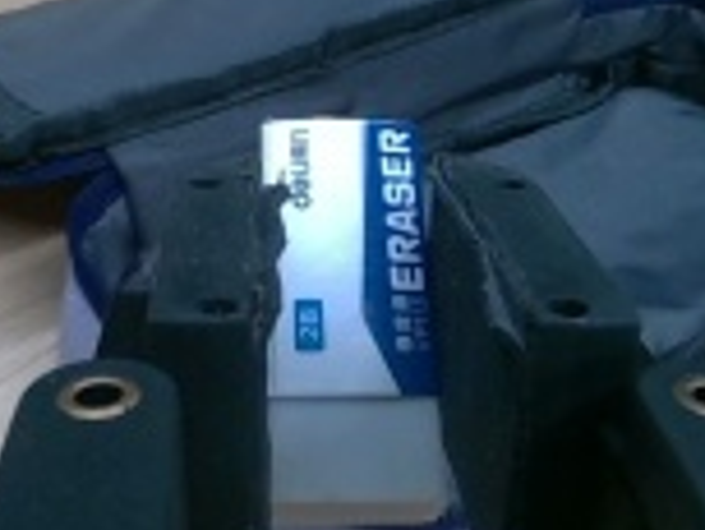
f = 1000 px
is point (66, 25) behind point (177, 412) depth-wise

Yep

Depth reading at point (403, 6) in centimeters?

25.6 cm

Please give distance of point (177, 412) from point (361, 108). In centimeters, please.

20.2 cm

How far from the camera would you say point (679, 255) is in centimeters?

25.9 cm

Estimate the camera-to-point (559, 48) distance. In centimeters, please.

29.7 cm

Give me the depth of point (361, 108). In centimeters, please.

26.4 cm

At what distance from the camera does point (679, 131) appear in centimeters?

30.3 cm

